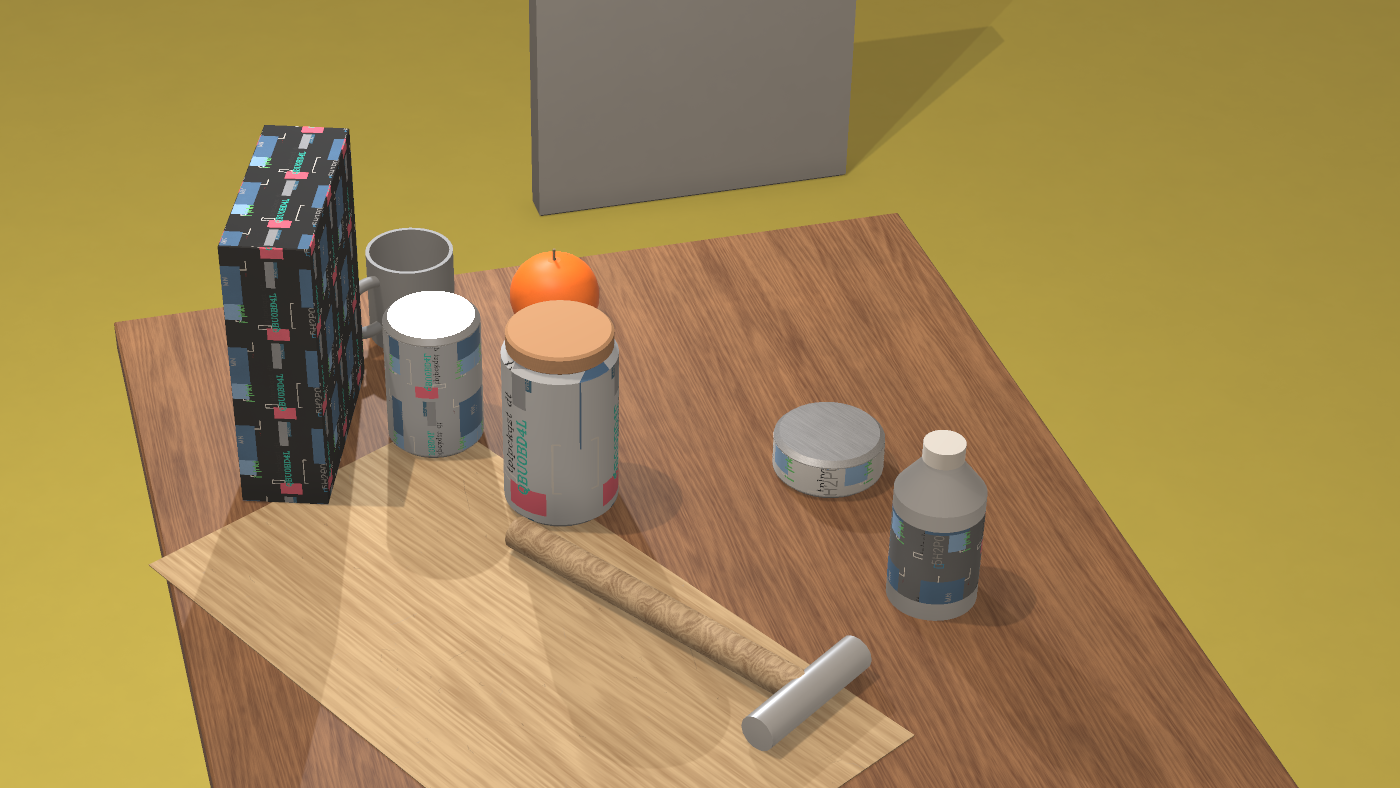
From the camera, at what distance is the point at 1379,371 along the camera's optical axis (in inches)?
129.97

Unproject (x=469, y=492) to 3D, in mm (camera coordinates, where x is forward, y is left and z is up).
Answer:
(1974, 174, -74)

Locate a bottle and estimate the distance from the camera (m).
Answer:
[936,532], 1.818 m

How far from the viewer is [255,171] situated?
6.288ft

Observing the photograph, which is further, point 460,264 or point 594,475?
point 460,264

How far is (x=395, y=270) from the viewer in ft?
7.071

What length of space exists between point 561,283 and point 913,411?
0.301 m

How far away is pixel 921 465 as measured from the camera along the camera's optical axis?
1.822m

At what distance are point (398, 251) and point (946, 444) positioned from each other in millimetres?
556

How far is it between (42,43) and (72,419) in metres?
1.000

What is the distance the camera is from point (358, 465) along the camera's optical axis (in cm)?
199.9

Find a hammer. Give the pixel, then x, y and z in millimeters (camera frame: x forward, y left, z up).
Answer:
(704,635), at (1809, -3, -167)

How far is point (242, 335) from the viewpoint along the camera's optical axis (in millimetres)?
1873

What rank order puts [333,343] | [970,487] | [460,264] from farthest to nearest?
[460,264], [333,343], [970,487]

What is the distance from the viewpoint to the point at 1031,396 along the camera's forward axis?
3239 mm

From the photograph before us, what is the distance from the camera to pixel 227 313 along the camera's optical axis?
6.113ft

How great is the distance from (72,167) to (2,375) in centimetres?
51.2

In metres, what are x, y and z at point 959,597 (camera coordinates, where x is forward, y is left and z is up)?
(1.857, -0.184, -0.144)

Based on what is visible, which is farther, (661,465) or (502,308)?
(502,308)
